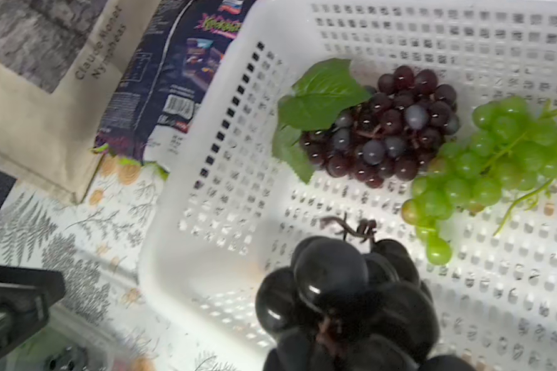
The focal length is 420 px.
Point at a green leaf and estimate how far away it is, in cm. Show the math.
Location: (330, 89)
Opposite edges: (285, 123), (350, 74)
Size in the image = √((350 - 285)² + (123 - 74)²) = 81 px
Real size ≈ 6.6 cm
Depth = focal length × real size / size in the image = 420 × 6.6 / 81 = 34.2 cm
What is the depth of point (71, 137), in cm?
52.2
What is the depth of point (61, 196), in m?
0.517
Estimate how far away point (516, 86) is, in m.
0.317
